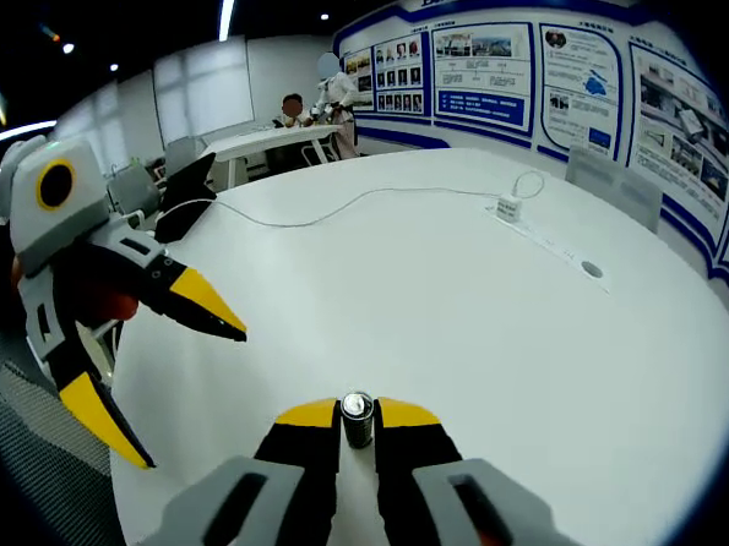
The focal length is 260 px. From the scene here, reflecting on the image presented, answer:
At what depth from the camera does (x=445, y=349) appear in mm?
194

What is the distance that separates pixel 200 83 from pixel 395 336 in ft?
15.365

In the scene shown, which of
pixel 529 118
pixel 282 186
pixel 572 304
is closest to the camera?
pixel 572 304

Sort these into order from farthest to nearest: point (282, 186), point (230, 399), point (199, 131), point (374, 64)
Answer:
point (199, 131) > point (374, 64) > point (282, 186) > point (230, 399)

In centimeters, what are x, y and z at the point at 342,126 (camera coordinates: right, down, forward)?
(-18.9, -129.6, 201.4)

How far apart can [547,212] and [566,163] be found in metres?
1.699

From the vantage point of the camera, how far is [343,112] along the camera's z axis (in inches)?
80.24

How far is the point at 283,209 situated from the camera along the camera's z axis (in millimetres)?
436

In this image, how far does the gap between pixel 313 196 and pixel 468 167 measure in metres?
0.470

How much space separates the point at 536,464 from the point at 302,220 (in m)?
0.413

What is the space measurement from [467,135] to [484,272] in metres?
2.482

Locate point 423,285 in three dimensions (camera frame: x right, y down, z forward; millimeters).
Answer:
(60, 13, 258)

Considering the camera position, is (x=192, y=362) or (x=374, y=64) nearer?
(x=192, y=362)

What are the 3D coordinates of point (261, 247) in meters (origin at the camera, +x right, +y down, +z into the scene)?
(-0.140, -0.035, 0.332)

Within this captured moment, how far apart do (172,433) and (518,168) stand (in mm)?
1030

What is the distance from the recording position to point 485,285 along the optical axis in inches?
9.95

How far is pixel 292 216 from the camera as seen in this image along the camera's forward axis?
409mm

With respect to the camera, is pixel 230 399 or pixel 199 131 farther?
pixel 199 131

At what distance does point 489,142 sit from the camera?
6.477ft

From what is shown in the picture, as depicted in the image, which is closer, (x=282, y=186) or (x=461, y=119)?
(x=282, y=186)

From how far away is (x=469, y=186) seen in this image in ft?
1.692

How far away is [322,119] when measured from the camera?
210.4 cm

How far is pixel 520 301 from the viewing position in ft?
0.757
